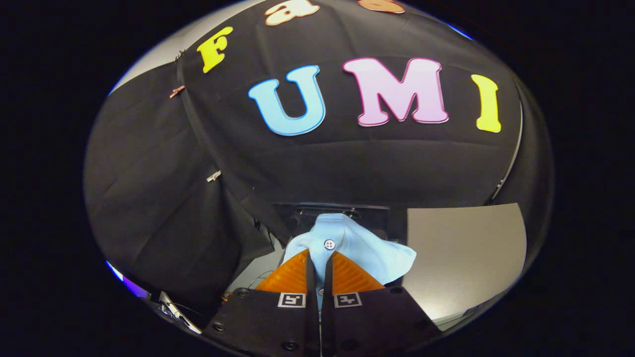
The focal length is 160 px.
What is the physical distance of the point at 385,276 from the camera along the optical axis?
130 millimetres

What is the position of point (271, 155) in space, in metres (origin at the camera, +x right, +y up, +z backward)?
(-0.256, 0.169, -0.777)

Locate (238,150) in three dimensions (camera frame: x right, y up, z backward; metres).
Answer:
(-0.467, 0.219, -0.805)

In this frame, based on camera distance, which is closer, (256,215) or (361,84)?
(361,84)

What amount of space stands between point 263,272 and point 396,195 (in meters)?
1.32

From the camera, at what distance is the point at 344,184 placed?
78.8cm

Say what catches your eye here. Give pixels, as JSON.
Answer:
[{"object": "light blue buttoned cotton shirt", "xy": [347, 243]}, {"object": "flat pale grey panel", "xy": [464, 258]}, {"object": "draped black cloth booth wall", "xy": [163, 198]}]

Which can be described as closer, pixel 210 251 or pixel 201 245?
pixel 201 245

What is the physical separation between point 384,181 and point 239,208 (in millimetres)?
1001

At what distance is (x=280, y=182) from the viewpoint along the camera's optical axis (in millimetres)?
891

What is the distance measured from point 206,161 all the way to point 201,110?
1.210 feet

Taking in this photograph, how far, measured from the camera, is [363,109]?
52.2 centimetres

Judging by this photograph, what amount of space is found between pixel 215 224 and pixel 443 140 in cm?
136.0

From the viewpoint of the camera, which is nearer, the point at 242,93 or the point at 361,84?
the point at 361,84

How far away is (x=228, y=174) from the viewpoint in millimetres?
930

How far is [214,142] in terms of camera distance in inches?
31.34

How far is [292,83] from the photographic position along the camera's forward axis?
49.4 cm

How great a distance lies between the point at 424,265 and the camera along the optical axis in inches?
8.88
